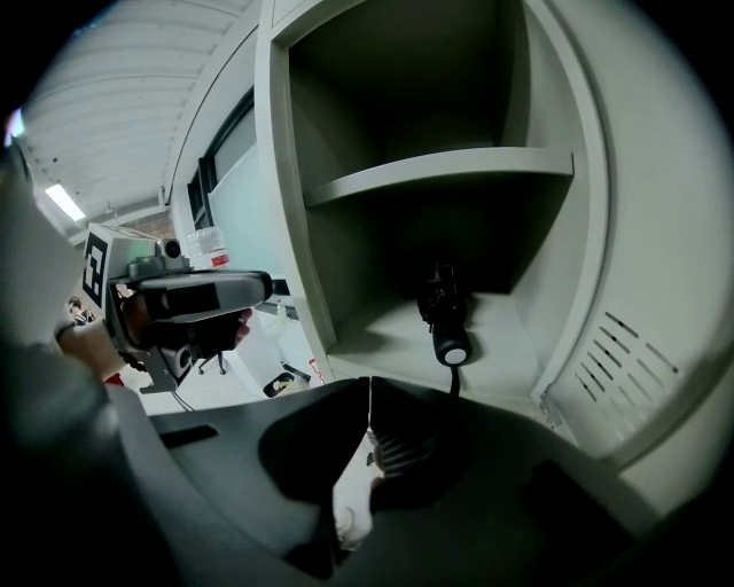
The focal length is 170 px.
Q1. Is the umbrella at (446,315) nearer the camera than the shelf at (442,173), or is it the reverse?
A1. The shelf.

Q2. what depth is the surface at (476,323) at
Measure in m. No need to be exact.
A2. ~0.24 m.

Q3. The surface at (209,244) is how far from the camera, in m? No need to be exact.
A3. ~0.83 m.

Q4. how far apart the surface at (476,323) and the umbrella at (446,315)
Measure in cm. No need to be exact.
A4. ~7 cm.

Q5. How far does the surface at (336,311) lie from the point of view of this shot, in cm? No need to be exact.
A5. ~28 cm.

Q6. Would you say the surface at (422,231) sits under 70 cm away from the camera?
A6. Yep.

